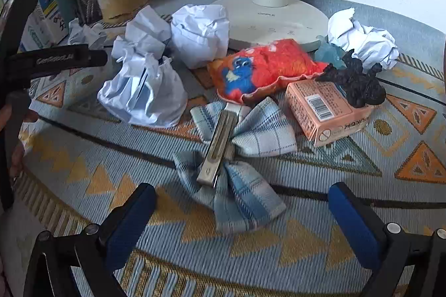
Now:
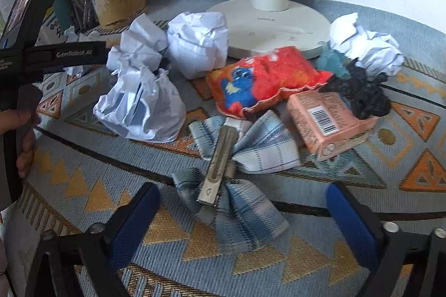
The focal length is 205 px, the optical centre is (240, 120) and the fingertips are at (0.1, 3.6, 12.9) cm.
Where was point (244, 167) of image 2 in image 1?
[243, 150]
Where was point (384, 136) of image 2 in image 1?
[380, 126]
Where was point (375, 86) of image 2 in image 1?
[371, 77]
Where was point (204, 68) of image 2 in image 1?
[205, 58]
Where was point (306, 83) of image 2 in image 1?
[303, 73]
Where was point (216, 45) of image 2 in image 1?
[218, 36]
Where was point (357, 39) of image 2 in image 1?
[354, 33]
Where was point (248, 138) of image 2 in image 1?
[247, 122]
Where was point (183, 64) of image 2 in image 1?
[186, 54]
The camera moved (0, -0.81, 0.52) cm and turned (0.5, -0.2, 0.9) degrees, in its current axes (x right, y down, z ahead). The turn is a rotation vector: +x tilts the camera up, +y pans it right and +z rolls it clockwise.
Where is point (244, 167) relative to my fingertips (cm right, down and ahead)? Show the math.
Match in image 1: (243, 150)
Lens distortion: small
With the camera's turn undone = (243, 150) rotated by (-0.5, 0.2, -0.9) degrees = (244, 152)
Shift in y = 152 - 167 = -15 px
Pixels from centre = 152 - 120 = 32 px
Depth = (focal length × move down - pixels from centre × move ahead) / shift = (205 × (-0.81) - 32 × 0.52) / (-15) = (-166.05 - 16.64) / (-15) = -182.69 / (-15) = 12.2 cm
Right of the camera = (x - centre x) × depth / focal length = (244 - 240) × 12.2 / 205 = 0.2 cm
Down from the camera = (y - centre y) × depth / focal length = (167 - 120) × 12.2 / 205 = 2.8 cm
Offset = (right, down, depth) - fingertips = (0.2, 2.8, 12.2) - (0.1, 3.6, 12.9) = (0.1, -0.8, -0.7) cm
Between the fingers? yes
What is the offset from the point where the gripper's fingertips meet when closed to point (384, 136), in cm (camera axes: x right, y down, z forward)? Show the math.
Match in image 1: (380, 126)
Lens distortion: too large to triangulate
Depth by eye ≈ 13.1 cm
Right of the camera ≈ 11.3 cm
Down from the camera ≈ 1.3 cm
Offset = (right, down, depth) - fingertips = (11.3, 1.3, 13.1) - (0.1, 3.6, 12.9) = (11.2, -2.3, 0.2) cm
Between the fingers? no
